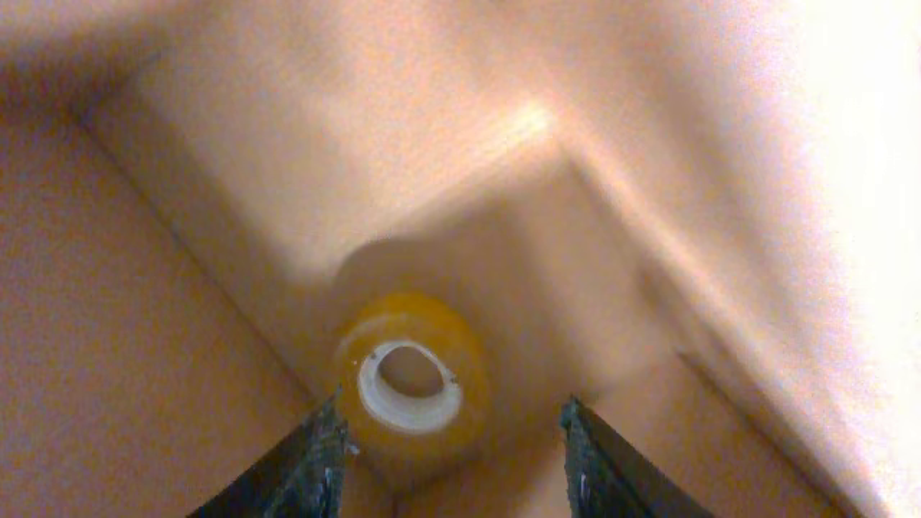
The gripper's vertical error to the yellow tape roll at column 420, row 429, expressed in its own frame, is 58 mm down.
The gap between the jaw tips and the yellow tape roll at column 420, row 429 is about 83 mm.
